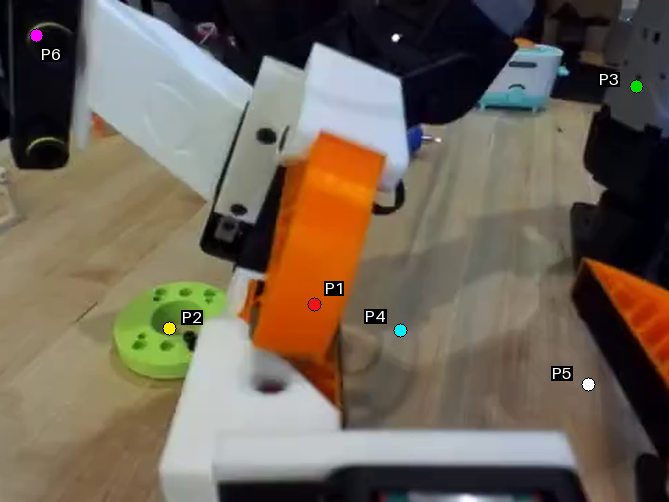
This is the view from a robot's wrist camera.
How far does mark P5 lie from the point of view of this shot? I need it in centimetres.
Depth: 36.8 centimetres.
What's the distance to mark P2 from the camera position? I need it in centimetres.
39.4 centimetres.
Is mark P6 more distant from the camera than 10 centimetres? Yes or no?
yes
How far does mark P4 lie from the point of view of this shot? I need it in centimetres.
It's roughly 40.4 centimetres from the lens.
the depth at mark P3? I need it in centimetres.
Roughly 39.2 centimetres.
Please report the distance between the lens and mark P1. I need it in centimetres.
Roughly 12.1 centimetres from the viewpoint.
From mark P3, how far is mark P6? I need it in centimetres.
approx 40.3 centimetres
